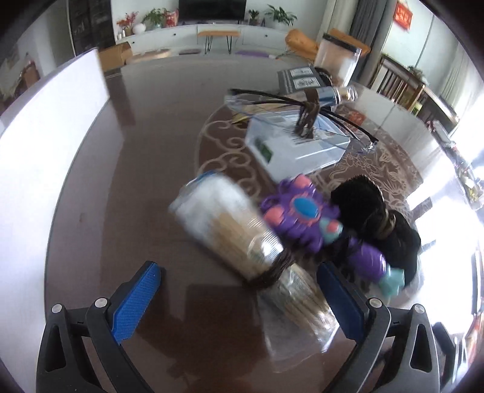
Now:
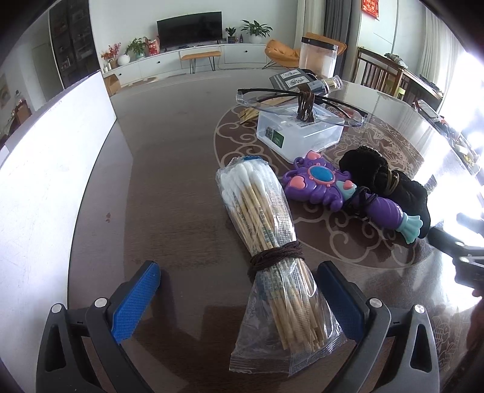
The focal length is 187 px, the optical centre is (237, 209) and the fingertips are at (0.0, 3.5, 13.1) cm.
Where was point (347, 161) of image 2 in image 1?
[341, 194]
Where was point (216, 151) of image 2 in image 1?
[197, 155]
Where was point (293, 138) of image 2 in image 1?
[283, 158]
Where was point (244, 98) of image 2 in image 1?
[236, 100]
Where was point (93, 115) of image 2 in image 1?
[83, 97]
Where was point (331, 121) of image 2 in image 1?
[333, 141]
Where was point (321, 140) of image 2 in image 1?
[316, 161]
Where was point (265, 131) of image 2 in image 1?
[255, 140]
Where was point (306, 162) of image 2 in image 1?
[292, 188]
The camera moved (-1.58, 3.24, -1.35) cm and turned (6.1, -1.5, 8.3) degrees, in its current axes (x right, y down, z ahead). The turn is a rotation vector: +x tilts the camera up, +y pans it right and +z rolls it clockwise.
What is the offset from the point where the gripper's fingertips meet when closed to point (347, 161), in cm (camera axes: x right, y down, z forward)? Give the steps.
Same point in image 1: (341, 194)
Lens distortion: too large to triangulate
Estimated depth ≈ 13.6 cm
Right of the camera ≈ 9.4 cm
Down from the camera ≈ -4.1 cm
Offset = (right, down, depth) − fingertips = (9.4, -4.1, 13.6) − (0.0, 3.5, 13.1) = (9.4, -7.6, 0.5) cm
Between the fingers? no
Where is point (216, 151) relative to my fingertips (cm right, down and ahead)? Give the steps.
Same point in image 1: (197, 155)
Lens distortion: small
With the camera's turn undone = (197, 155) rotated by (-6.1, 1.5, -8.3) degrees = (197, 182)
Parallax in y = 182 − 151 = 31 px
Pixels from centre = 182 − 209 = -27 px
Depth = (focal length × move down − pixels from centre × move ahead) ÷ parallax = (187 × 3.24 − (-27) × (-1.35)) ÷ 31 = (605.88 − 36.45) ÷ 31 = 569.43 ÷ 31 = 18.4 cm
Right of the camera ≈ -2.2 cm
Down from the camera ≈ -6.0 cm
Offset = (right, down, depth) − fingertips = (-2.2, -6.0, 18.4) − (0.0, 3.5, 13.1) = (-2.2, -9.5, 5.3) cm
Between the fingers? no
